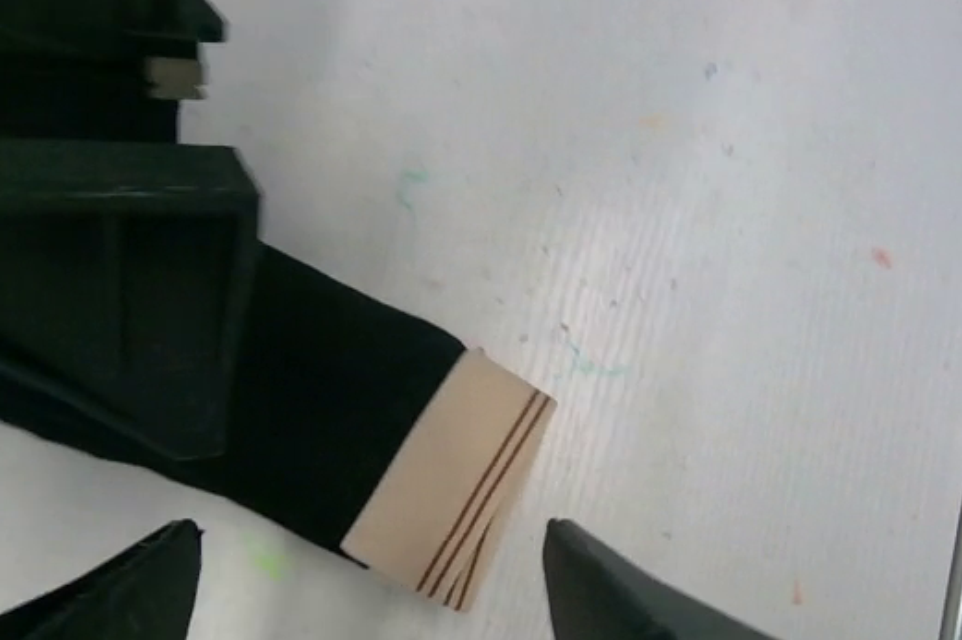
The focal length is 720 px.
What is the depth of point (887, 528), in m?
0.260
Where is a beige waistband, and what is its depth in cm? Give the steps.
Pixel: (429, 526)
Endpoints: (401, 582), (518, 379)
Span in pixels = sqrt((518 - 401)^2 + (582 - 379)^2) = 234 px
Physical span ≈ 7.3 cm
Depth = focal length * physical span / span in pixels = 720 * 7.3 / 234 = 22.5 cm
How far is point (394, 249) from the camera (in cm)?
25.7
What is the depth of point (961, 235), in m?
0.272
